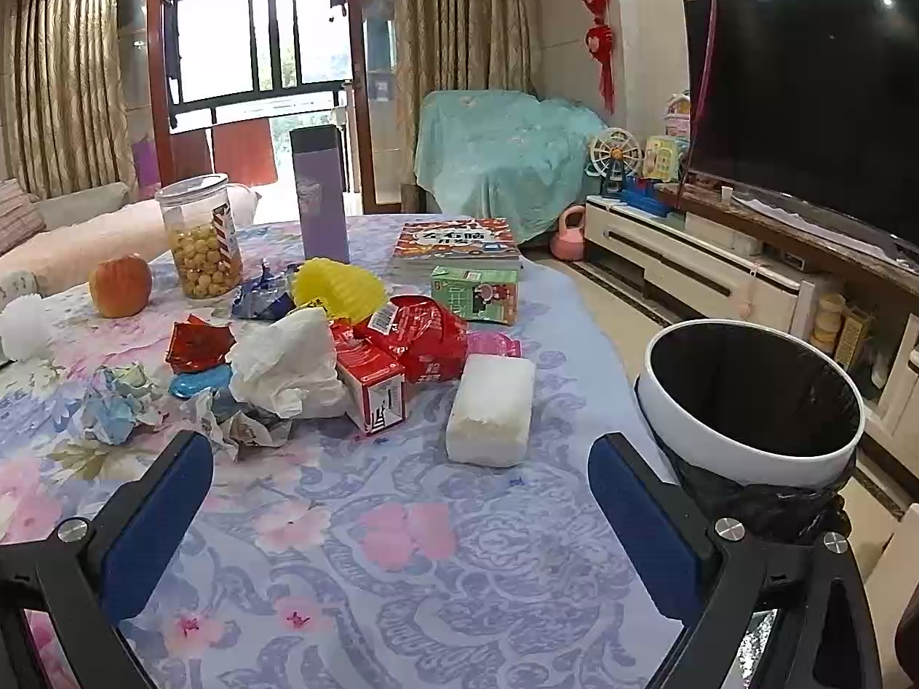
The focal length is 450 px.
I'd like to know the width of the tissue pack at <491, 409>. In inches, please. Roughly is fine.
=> About 2 in
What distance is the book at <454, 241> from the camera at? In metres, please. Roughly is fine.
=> About 0.55 m
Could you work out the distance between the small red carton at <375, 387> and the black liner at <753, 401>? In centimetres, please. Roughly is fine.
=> About 32 cm
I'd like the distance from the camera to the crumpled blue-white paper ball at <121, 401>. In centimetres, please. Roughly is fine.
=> About 28 cm
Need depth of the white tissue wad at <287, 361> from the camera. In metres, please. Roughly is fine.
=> About 0.27 m
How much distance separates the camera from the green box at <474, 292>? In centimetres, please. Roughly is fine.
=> About 39 cm
